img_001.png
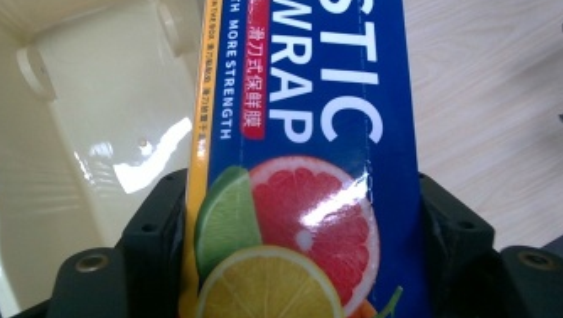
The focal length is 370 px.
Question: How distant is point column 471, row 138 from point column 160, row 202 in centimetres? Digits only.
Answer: 41.9

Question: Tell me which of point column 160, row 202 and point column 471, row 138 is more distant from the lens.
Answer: point column 471, row 138

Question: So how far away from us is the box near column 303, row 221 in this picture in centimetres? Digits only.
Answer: 8.2

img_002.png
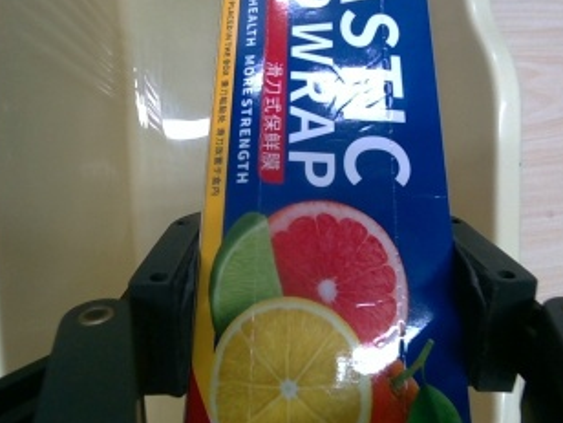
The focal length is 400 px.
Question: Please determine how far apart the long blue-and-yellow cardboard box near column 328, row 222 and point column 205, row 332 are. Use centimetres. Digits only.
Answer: 3.4

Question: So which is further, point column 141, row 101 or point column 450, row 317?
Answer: point column 141, row 101

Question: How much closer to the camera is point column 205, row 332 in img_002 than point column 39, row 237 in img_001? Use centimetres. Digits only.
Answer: 15.1

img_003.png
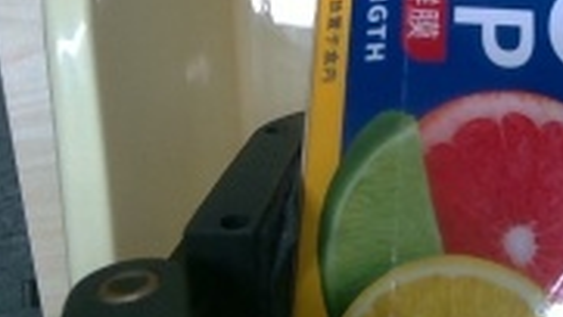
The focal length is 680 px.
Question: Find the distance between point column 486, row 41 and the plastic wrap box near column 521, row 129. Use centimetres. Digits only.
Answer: 1.3

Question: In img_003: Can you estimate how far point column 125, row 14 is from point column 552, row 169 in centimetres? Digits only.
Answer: 12.5

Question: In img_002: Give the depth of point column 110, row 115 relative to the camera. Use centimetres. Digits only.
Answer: 22.3

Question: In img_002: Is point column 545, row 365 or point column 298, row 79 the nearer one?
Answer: point column 545, row 365

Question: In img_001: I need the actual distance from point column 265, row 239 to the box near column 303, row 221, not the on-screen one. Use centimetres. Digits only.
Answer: 1.0

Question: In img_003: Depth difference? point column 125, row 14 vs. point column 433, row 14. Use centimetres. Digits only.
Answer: 8.9

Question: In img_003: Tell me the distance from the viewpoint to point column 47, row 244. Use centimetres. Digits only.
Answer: 31.7

